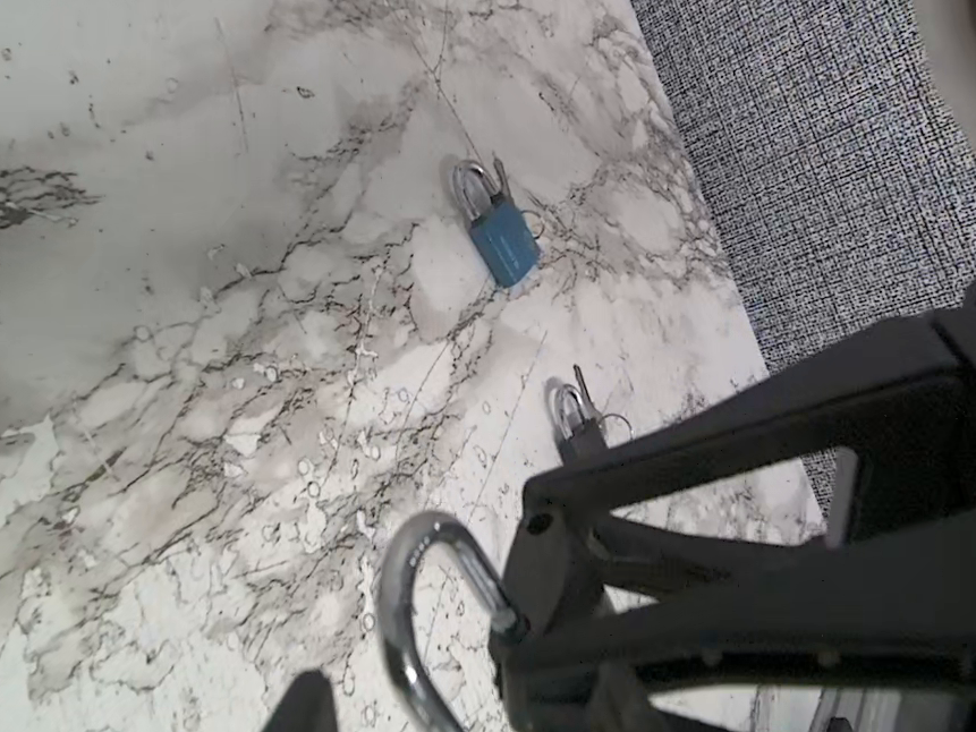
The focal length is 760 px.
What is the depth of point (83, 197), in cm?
23.4
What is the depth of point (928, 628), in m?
0.09
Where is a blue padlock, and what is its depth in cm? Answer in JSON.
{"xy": [499, 232], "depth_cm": 38.2}
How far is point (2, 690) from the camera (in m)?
0.18
